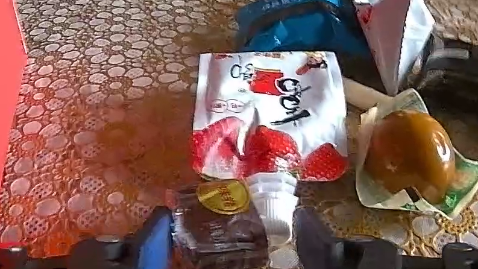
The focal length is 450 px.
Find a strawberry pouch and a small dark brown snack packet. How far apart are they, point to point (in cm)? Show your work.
Strawberry pouch: pixel (268, 107), depth ≈ 19.5 cm
Small dark brown snack packet: pixel (220, 236), depth ≈ 13.7 cm
Difference across the image ≈ 4.5 cm
Depth difference = 19.5 - 13.7 = 5.8 cm
Straight-line distance = sqrt(difference across the image^2 + depth difference^2) = sqrt(4.5^2 + 5.8^2) = 7.3 cm
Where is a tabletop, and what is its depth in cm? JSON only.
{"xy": [131, 46], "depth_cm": 29.3}
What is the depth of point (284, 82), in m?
0.21
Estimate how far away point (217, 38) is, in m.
0.30
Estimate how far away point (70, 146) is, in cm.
21.6
